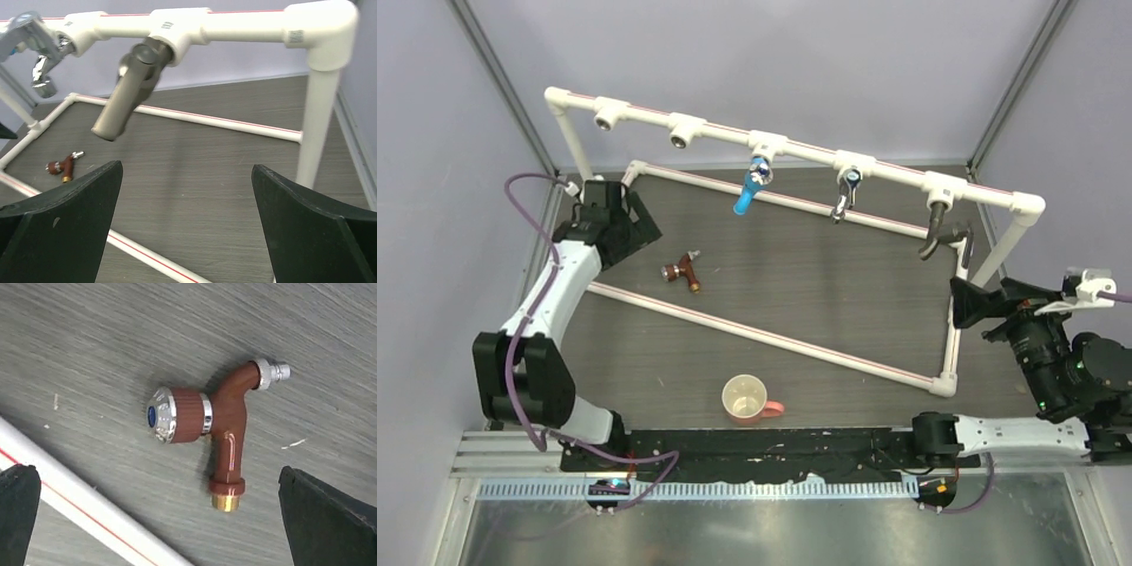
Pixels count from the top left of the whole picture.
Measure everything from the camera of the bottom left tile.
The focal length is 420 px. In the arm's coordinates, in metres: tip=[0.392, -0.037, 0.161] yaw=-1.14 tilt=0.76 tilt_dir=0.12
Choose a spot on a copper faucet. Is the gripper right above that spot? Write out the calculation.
Copper faucet: at (227, 418)
Going straight down, the gripper lands at: (102, 415)
Gap right in the picture ≈ 0.082 m
Gap up in the picture ≈ -0.001 m
Picture right, in the arm's axes = (cos(yaw), sin(yaw)) = (cos(-1.14), sin(-1.14)) = (0.418, -0.909)
Picture up, in the arm's axes = (-sin(yaw), cos(yaw)) = (0.909, 0.418)
Move = gap right * picture right + gap up * picture up = 0.082 * (0.418, -0.909) + (-0.001) * (0.909, 0.418) = (0.033, -0.075) m
Target = tip + move = (0.392, -0.037) + (0.033, -0.075) = (0.425, -0.112) m
Length of the move = sqrt(0.033^2 + (-0.075)^2) = 0.082 m
Lined up (within 0.02 m)? 0.082 >= 0.02, so no
